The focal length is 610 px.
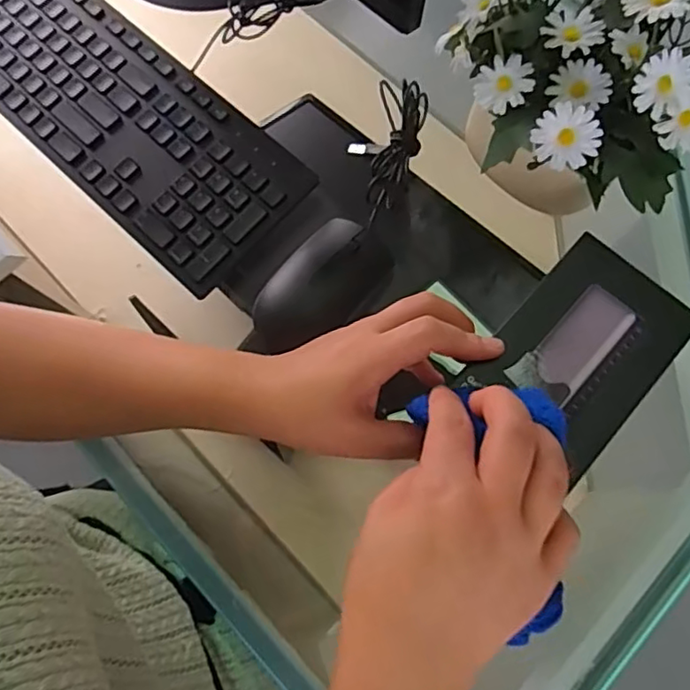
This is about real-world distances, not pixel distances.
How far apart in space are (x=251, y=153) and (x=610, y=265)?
0.875ft

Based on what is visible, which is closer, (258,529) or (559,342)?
(559,342)

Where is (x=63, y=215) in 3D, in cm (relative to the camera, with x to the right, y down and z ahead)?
(-37.6, -17.5, 81.4)

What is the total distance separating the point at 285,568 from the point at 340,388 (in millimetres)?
403

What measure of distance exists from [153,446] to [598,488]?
1.636 ft

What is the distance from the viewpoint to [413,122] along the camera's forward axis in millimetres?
444

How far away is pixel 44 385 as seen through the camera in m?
0.370

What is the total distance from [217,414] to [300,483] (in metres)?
0.350

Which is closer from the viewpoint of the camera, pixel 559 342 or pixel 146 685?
pixel 146 685

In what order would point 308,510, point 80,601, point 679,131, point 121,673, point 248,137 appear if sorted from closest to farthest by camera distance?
1. point 80,601
2. point 121,673
3. point 679,131
4. point 248,137
5. point 308,510

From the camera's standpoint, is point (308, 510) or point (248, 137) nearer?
point (248, 137)

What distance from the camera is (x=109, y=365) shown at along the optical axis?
375 mm

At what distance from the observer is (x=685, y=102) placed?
324mm

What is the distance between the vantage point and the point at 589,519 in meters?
0.662

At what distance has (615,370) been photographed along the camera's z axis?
33.7cm

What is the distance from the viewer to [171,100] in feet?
1.527

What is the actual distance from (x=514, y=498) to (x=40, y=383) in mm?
279

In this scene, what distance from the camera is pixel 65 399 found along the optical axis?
373 millimetres

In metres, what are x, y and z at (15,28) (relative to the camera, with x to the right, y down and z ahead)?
(-0.269, -0.259, 0.487)

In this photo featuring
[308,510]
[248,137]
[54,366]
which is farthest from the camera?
[308,510]

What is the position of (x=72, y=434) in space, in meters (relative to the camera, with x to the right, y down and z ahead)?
(-0.170, 0.055, 0.390)

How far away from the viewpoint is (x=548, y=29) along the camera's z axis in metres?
0.350

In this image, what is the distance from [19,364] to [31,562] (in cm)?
16.9
